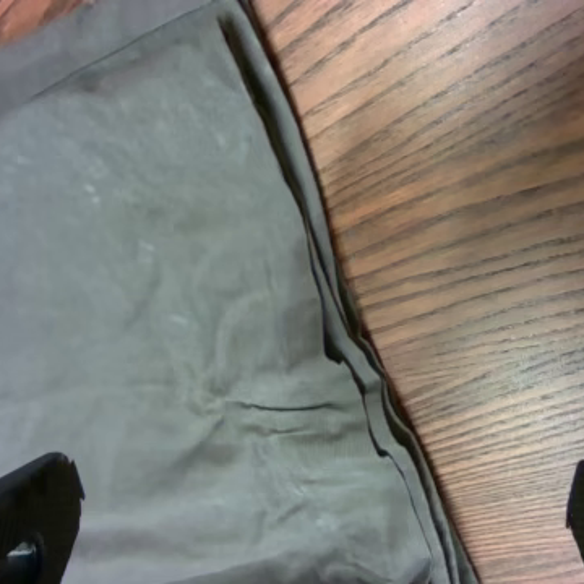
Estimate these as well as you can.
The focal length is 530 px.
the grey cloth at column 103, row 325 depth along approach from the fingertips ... 5.5 inches
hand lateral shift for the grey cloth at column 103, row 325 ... 4.0 inches left
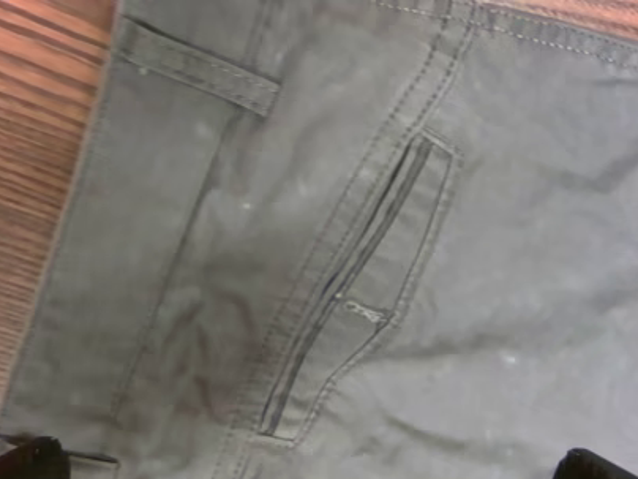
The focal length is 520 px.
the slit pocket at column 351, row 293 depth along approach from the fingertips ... 4.7 inches
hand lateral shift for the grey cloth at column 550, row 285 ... 4.1 inches right
